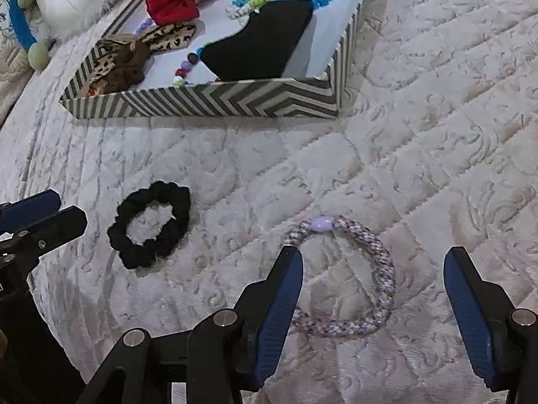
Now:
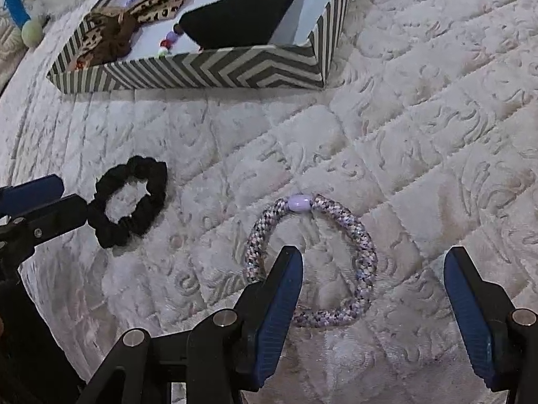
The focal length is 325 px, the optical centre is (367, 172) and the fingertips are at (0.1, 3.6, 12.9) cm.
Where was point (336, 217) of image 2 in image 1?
[357, 236]
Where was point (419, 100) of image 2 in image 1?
[427, 127]
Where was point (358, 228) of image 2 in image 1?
[377, 245]
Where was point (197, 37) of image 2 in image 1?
[215, 69]
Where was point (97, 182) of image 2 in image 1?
[118, 206]
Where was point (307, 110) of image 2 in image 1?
[324, 138]
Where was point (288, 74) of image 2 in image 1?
[305, 104]
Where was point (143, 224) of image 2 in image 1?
[167, 246]
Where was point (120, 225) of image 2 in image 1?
[144, 247]
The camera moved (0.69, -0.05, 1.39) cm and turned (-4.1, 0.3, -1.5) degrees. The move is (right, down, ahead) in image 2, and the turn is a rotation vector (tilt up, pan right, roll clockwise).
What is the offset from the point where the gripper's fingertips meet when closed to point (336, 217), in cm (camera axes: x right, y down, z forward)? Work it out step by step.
Match in image 1: (357, 236)
Lens distortion: small
Corrected for the turn = (357, 236) rotated by (4.1, -0.3, 1.5) degrees = (354, 212)
Disparity in x = 354 - 336 = 18 px
Pixels from centre = 354 - 367 = -13 px
Depth = (focal length * move right - pixels from centre * move ahead) / disparity = (325 * 0.69 - (-13) * 1.39) / 18 = (224.25 - (-18.07)) / 18 = 242.32 / 18 = 13.5 cm
Right of the camera = (x - centre x) * depth / focal length = (336 - 367) * 13.5 / 325 = -1.3 cm
Down from the camera = (y - centre y) * depth / focal length = (217 - 172) * 13.5 / 325 = 1.9 cm
Offset = (right, down, depth) - fingertips = (-1.3, 1.9, 13.5) - (0.1, 3.6, 12.9) = (-1.4, -1.7, 0.6) cm
Is that point where the fingertips would close? maybe
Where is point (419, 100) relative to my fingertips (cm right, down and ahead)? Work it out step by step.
Match in image 1: (427, 127)
Lens distortion: small
Corrected for the turn = (427, 127) rotated by (4.1, -0.3, 1.5) degrees = (427, 105)
Disparity in x = 427 - 419 = 8 px, too small to triangulate
Estimated depth ≈ 16.4 cm
Right of the camera = (x - centre x) * depth / focal length = (419 - 367) * 16.4 / 325 = 2.6 cm
Down from the camera = (y - centre y) * depth / focal length = (100 - 172) * 16.4 / 325 = -3.6 cm
Offset = (right, down, depth) - fingertips = (2.6, -3.6, 16.4) - (0.1, 3.6, 12.9) = (2.5, -7.2, 3.5) cm
Is that point where the fingertips would close? no
